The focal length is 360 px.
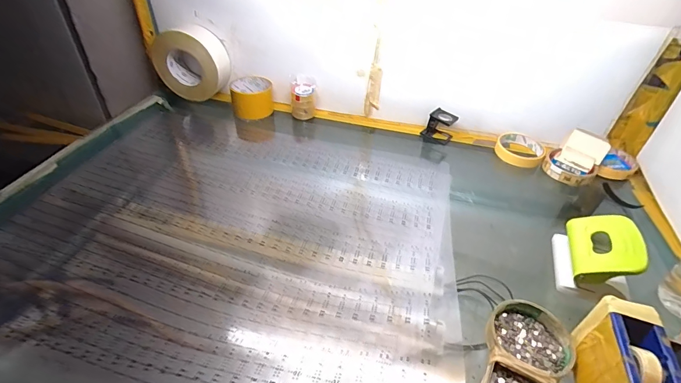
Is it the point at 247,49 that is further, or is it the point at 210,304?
the point at 247,49

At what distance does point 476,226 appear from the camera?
763 mm

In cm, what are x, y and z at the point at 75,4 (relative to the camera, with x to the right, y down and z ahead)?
(-59.2, -41.7, 79.3)

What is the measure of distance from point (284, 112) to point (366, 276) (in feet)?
1.582

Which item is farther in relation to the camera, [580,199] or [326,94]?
[326,94]

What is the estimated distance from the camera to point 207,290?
16.62 inches

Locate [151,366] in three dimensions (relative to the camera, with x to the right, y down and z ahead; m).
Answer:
(-0.181, 0.168, 0.340)

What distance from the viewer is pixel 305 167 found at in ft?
1.988

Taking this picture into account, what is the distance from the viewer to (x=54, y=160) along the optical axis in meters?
0.619

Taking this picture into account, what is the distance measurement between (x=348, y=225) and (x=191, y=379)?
0.881ft

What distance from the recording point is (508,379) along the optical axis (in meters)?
0.353

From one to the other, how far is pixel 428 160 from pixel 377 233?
0.311 meters

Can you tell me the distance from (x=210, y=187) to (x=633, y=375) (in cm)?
53.5

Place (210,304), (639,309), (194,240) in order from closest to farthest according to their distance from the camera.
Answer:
(639,309)
(210,304)
(194,240)

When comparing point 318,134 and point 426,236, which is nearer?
point 426,236

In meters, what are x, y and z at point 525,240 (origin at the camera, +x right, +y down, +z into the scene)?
(0.382, 0.102, 0.735)

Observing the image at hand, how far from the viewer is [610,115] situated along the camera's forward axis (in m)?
0.658

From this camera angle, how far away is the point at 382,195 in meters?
0.568

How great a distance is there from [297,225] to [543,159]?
18.58 inches

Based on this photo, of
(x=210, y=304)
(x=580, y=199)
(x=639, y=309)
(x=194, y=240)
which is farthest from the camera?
(x=580, y=199)

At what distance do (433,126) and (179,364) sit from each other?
1.882ft

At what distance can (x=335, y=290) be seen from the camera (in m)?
0.413

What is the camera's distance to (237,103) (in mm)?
702
